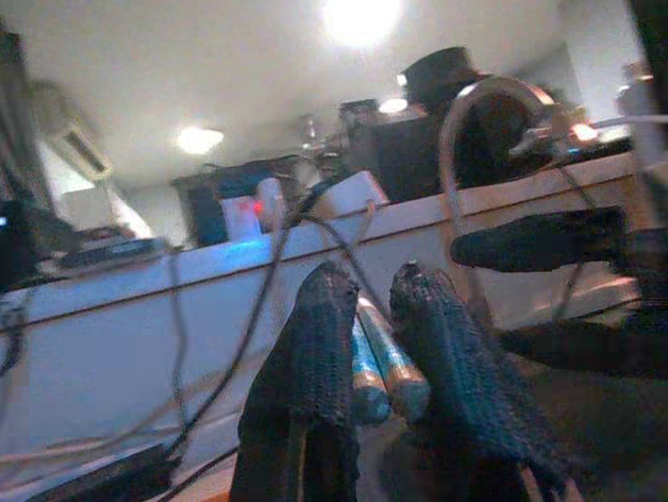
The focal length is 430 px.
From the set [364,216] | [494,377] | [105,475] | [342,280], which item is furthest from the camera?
[364,216]

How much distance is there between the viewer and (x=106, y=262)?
432 mm

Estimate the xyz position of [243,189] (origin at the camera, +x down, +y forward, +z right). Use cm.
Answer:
(-8.3, 57.3, -12.1)

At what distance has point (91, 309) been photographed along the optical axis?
18.13 inches

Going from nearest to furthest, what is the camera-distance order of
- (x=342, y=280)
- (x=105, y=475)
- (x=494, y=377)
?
(x=494, y=377)
(x=342, y=280)
(x=105, y=475)

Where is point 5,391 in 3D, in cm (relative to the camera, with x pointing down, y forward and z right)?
(14.4, 43.5, -33.7)

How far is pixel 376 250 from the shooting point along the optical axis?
55.9cm

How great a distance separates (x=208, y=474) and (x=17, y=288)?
27.8 centimetres

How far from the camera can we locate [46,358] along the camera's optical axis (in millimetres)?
446

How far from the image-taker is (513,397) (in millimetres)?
61

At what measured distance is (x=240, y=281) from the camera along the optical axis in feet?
1.644

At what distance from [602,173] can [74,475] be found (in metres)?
0.792

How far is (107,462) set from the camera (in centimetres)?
44.9

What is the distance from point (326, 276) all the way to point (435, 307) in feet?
0.084

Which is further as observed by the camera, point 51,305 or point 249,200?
point 249,200

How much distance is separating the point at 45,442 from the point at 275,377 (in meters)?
0.506

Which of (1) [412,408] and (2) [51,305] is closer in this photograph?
(1) [412,408]

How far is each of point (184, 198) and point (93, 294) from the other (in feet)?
0.581

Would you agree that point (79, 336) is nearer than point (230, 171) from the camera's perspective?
Yes

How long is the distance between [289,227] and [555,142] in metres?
0.296

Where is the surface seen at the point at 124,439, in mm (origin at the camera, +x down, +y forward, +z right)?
(203, 456, -226)

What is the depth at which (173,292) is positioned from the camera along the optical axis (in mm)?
481

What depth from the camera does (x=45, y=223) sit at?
533 millimetres
